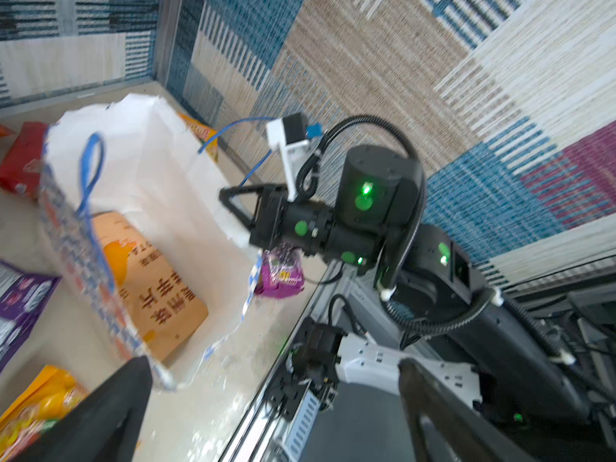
What's the range from the camera to pixel (480,428)? Give it in cm. Roughly is fine. Format: JSON

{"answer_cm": 7}

What's the range from the camera to pixel (250,66)? Give it in cm. Roughly is fine. Format: JSON

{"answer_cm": 59}

What's the range from the camera to pixel (331,355)? Give it in cm. Roughly is fine. Format: JSON

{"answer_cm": 46}

What's the range from the camera to pixel (338,99)? Give it in cm. Roughly is fine. Format: JSON

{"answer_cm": 55}

What's the range from the camera to pixel (514,181)? Give it in cm. Roughly is fine. Format: JSON

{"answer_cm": 51}

What's the range from the camera to pixel (341,304)? Give it in cm. Roughly is fine. Format: JSON

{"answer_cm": 72}

